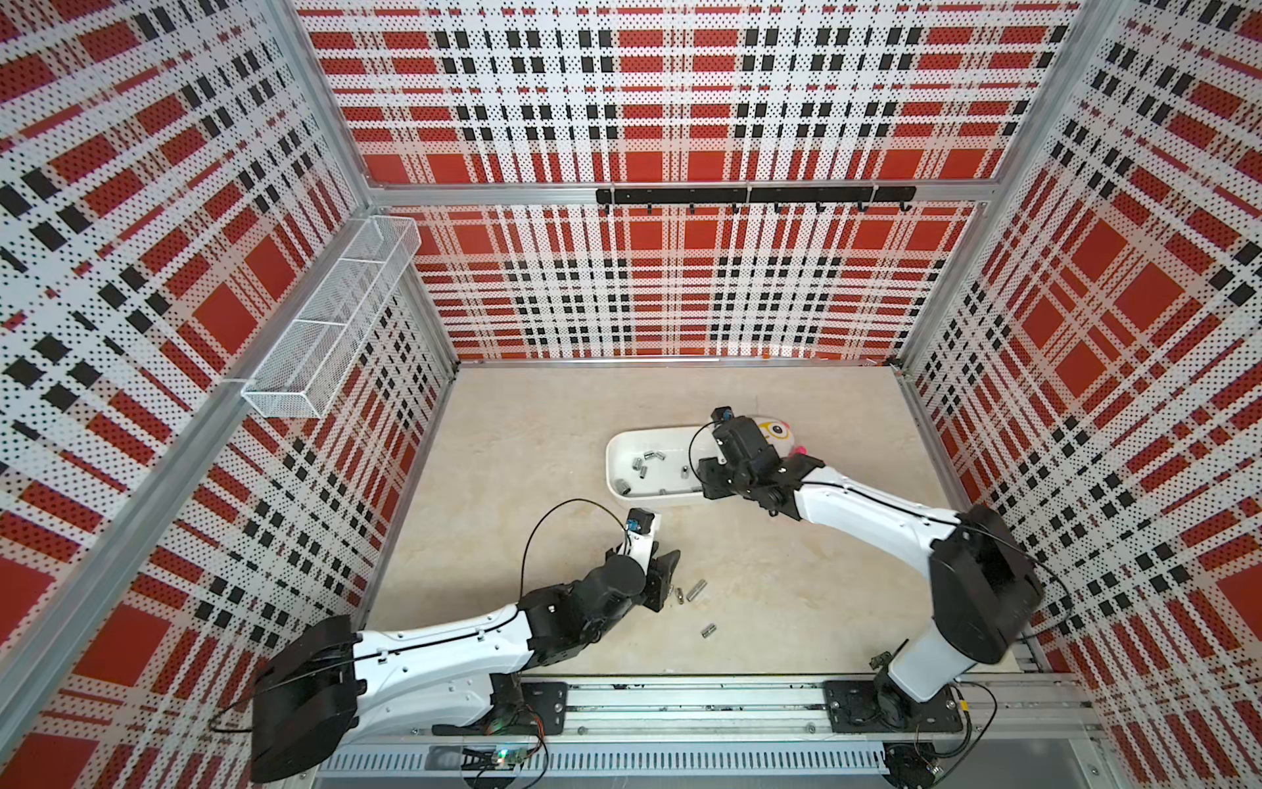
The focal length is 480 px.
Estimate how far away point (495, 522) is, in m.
0.968
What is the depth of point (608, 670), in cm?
78.8
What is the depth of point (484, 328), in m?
1.211
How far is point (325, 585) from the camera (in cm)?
80.8
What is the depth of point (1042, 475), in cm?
84.4
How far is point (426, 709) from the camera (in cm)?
54.8
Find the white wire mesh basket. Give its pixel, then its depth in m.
(300, 377), 0.695 m
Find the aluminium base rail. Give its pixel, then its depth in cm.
(988, 734), 69.3 cm
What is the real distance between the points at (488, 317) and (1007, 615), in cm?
113.0
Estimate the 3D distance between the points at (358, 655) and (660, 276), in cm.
89.1
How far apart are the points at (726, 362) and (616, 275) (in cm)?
39.9
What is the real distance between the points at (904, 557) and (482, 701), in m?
0.536
